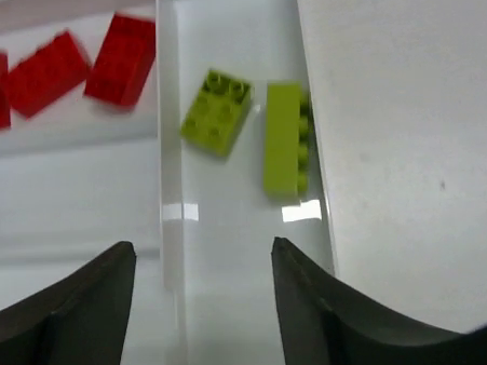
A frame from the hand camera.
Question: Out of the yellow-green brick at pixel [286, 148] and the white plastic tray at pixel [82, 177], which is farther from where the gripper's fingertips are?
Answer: The white plastic tray

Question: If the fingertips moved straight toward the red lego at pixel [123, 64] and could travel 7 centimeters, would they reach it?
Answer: No

